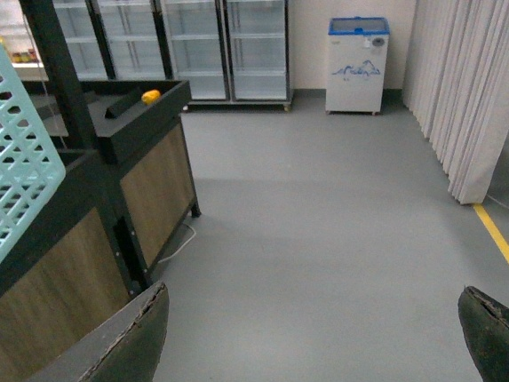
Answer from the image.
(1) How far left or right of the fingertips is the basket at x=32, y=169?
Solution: 272 mm to the left
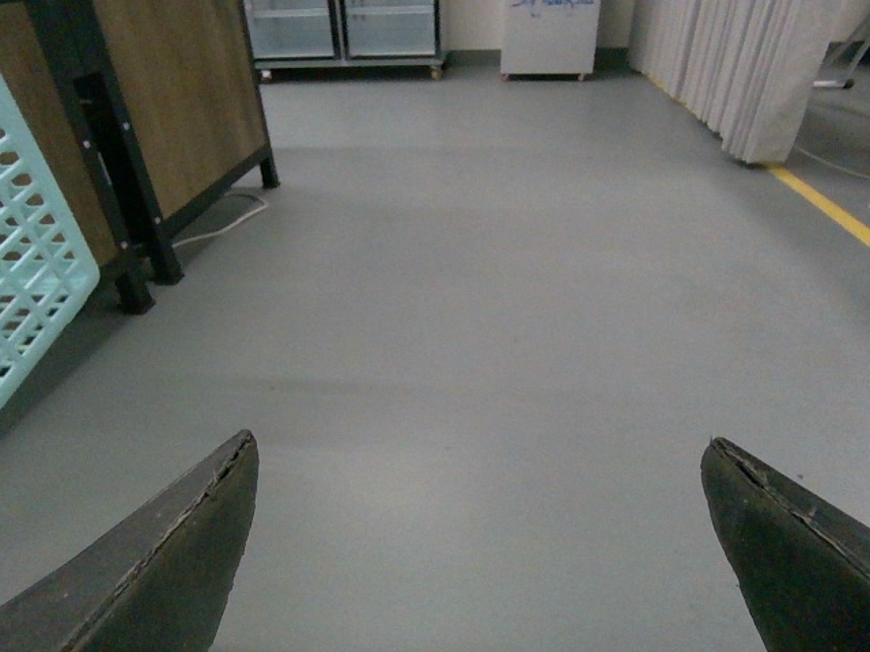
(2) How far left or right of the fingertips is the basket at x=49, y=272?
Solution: 263 mm to the left
